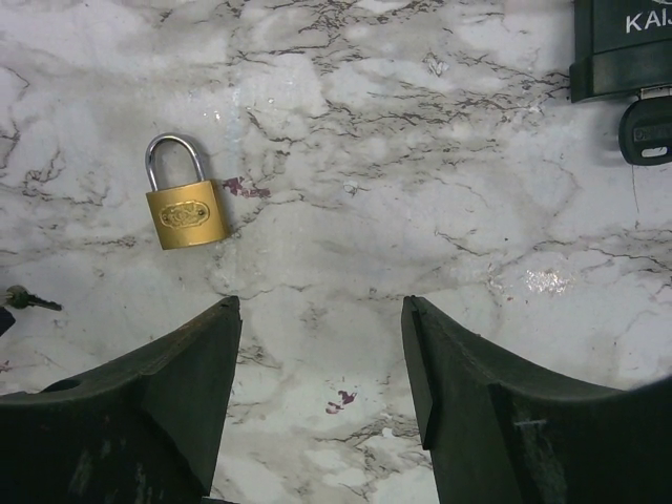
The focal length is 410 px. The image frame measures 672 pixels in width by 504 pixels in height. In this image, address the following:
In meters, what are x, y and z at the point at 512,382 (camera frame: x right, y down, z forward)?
(0.031, 0.023, 0.074)

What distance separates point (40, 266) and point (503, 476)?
0.880ft

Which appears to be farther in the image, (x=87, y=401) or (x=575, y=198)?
(x=575, y=198)

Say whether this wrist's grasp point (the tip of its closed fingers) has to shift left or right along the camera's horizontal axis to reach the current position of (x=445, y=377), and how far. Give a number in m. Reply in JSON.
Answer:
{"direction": "right", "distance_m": 0.031}

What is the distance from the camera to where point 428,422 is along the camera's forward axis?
0.118 meters

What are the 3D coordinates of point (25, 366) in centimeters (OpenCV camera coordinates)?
(-20.0, 7.2, 25.9)

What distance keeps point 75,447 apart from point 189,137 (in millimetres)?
180

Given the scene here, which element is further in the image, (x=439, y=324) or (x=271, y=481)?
(x=271, y=481)

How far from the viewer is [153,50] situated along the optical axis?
20.1 centimetres

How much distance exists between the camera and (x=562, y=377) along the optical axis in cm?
7.8

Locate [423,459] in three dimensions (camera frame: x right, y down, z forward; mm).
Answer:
(51, 123, 247)

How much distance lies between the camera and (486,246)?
0.210m

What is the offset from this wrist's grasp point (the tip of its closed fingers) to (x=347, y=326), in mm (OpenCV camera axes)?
(10, 20, 80)

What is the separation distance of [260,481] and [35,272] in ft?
0.621

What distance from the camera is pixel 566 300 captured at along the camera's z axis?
213mm

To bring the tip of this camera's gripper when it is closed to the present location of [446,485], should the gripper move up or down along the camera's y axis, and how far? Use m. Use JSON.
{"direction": "down", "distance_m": 0.037}

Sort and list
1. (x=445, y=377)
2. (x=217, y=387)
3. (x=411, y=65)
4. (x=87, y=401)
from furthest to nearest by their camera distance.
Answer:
(x=411, y=65), (x=217, y=387), (x=445, y=377), (x=87, y=401)

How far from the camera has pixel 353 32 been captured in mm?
190

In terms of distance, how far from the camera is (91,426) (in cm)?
6.2

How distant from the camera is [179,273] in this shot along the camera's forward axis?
0.231 meters

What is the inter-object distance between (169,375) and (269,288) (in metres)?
0.139

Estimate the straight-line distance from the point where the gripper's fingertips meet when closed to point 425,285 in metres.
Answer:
0.087

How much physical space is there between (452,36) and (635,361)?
19.3 centimetres

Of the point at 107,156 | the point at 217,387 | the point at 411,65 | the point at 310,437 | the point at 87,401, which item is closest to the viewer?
the point at 87,401

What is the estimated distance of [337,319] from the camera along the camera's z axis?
0.751 ft

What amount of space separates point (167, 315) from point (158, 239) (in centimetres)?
4.5
